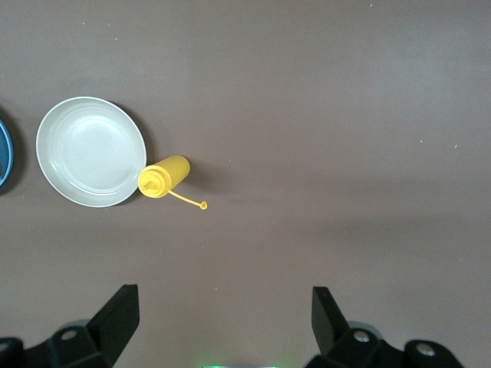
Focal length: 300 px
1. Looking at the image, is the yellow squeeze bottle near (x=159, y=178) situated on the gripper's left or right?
left
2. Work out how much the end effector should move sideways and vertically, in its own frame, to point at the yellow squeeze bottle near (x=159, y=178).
left: 0.106 metres, up: 0.042 metres
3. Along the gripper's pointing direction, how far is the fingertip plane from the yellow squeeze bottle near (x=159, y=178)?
0.243 metres
